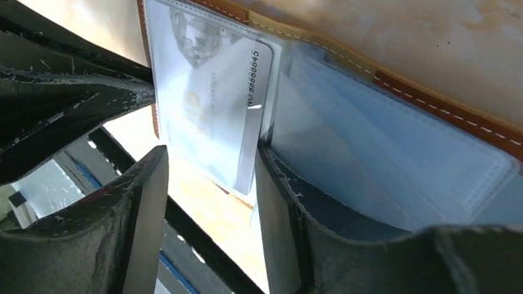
Which side, left or right, should the arm veer to avoid clipping the card holder near (508, 182)? -> Left.
Of the gripper's left or right sides in the wrist camera view, which one has the wallet near (416, 158)? -> Right.
